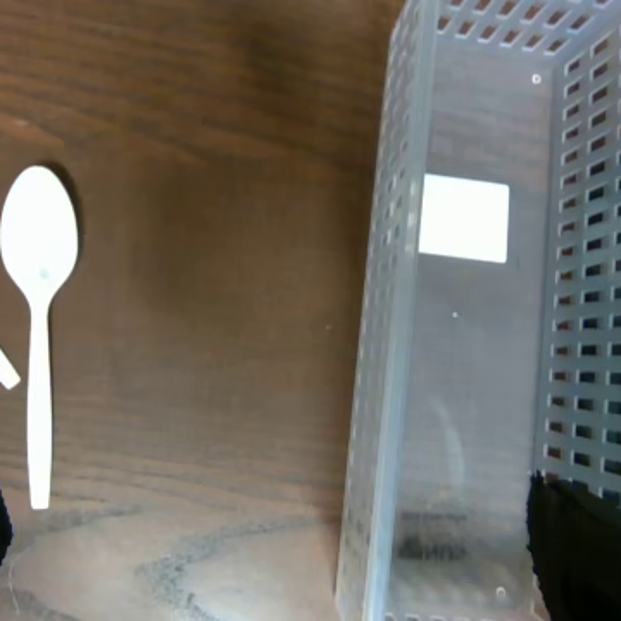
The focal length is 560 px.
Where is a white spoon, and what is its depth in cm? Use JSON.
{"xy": [37, 221], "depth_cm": 28.6}
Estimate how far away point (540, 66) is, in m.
0.329
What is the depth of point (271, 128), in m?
0.308
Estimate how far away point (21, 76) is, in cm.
29.4
